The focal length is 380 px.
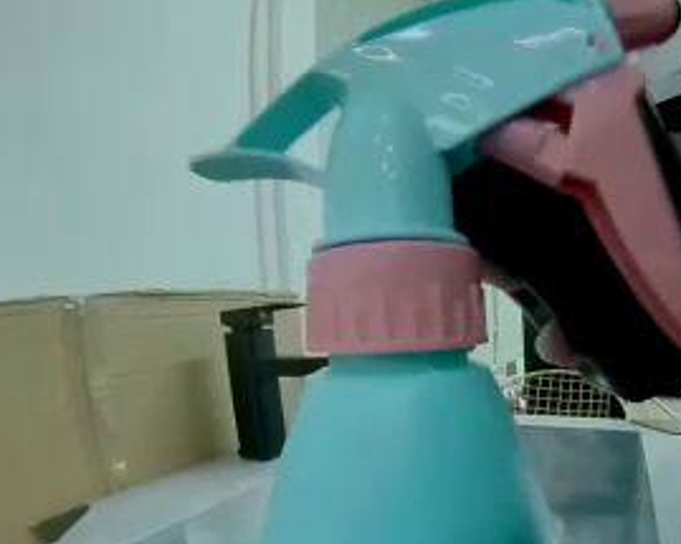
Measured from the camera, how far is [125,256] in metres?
0.453

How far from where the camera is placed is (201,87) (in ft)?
1.909

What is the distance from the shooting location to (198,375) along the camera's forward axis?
18.10 inches

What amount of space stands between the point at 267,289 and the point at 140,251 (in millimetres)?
197

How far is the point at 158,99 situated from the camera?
0.521 meters

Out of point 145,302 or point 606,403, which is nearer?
point 145,302

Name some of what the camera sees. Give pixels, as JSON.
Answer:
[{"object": "pink collar", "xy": [393, 297]}]

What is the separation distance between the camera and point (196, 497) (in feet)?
1.023

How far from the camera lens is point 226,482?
0.345 meters

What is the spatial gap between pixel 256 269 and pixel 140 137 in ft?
0.799

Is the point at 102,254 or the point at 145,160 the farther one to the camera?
the point at 145,160

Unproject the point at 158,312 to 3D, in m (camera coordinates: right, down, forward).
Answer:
(-0.212, 0.039, 0.443)

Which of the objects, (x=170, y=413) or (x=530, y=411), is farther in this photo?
(x=530, y=411)

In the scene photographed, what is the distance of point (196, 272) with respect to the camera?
528mm

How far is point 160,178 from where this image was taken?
1.671ft

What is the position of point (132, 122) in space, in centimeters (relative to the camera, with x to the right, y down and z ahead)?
(-26.2, -19.8, 48.7)

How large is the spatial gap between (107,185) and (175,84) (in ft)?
0.620

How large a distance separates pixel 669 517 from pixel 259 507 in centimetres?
34.2
